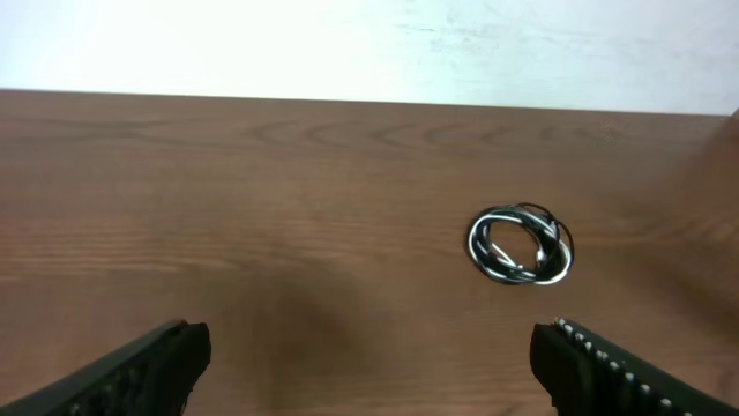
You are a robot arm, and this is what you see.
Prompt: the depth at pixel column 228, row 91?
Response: 64.2 cm

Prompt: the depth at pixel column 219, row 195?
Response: 50.0 cm

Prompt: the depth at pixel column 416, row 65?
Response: 66.2 cm

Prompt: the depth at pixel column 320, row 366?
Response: 37.5 cm

